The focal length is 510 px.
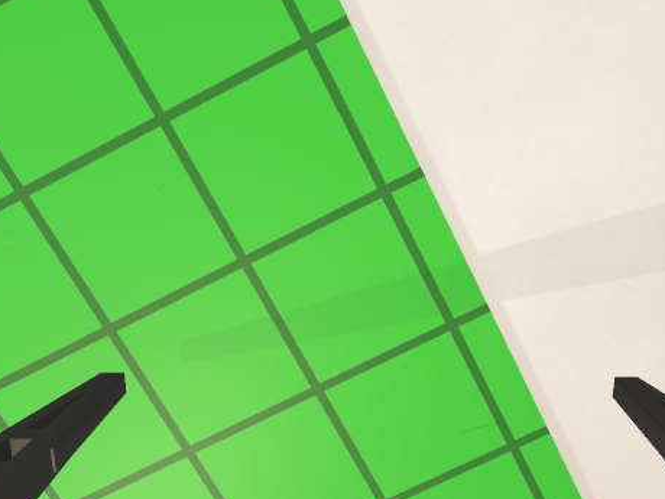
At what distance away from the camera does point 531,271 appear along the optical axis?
9.9 centimetres

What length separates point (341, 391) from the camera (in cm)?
10.6

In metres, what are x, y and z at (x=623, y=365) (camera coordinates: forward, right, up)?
(0.103, 0.060, -0.024)

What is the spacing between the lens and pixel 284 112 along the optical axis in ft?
0.304

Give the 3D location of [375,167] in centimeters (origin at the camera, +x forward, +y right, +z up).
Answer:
(9.4, 0.8, 1.5)

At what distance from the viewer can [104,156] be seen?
0.097 meters

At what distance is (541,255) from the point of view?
9.8cm

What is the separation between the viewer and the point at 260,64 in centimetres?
9.1

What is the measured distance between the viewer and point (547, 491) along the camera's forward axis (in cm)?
10.9

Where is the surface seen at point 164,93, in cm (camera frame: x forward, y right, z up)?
(9.3, -3.0, 2.8)

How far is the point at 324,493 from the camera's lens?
0.367 ft

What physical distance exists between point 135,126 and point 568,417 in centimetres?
10.3

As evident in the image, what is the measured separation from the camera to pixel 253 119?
0.093 m
